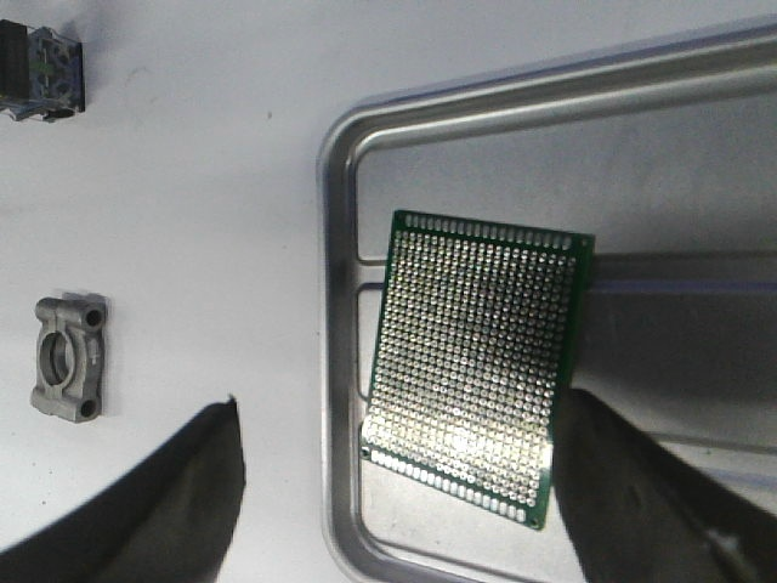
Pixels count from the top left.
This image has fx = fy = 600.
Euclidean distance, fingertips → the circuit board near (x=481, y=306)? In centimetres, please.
6.3 cm.
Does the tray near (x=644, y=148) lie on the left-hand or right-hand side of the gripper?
Right.
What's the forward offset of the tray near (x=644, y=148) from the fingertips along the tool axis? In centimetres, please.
5.2 cm.
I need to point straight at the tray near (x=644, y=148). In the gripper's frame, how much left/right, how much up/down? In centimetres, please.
Right: 6.0 cm, then up: 4.9 cm.
